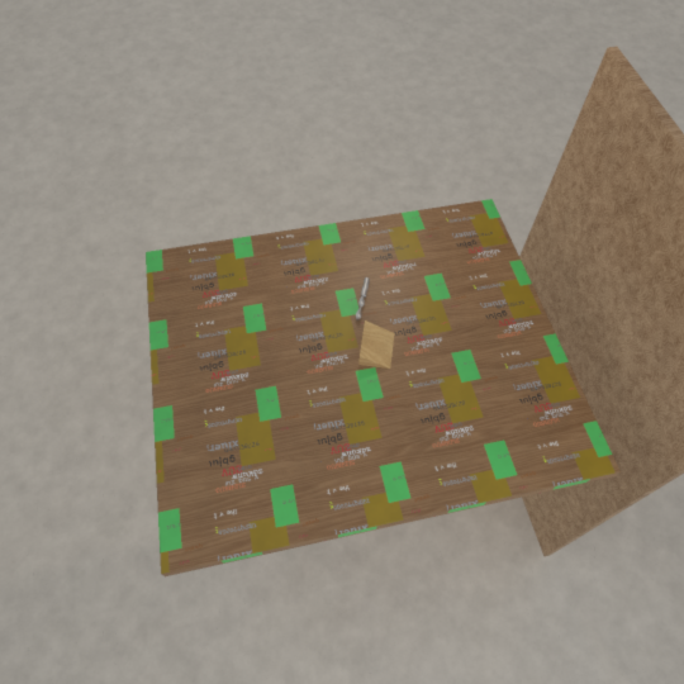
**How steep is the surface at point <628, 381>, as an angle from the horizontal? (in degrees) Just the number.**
90

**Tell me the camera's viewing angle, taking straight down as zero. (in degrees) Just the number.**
31

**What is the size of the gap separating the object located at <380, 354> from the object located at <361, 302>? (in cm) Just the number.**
2

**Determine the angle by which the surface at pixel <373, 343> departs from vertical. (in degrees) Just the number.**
61

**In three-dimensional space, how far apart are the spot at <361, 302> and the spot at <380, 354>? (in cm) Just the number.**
13

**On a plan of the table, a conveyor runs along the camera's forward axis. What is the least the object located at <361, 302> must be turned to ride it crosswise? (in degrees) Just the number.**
78

